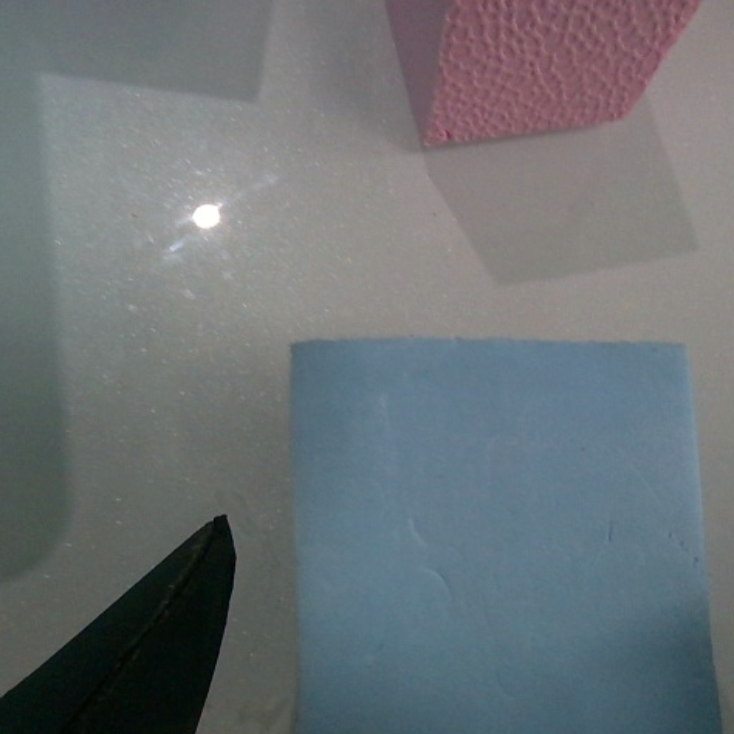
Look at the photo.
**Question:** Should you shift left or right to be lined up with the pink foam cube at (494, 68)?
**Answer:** Right!

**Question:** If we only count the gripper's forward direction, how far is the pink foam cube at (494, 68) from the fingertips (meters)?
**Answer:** Something like 0.084 m.

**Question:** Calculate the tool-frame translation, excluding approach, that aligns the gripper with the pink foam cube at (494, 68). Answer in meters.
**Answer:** Go 0.010 m to the right and 0.061 m up.

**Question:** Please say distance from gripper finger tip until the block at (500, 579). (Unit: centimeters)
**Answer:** Around 2.1 cm, I'd say.

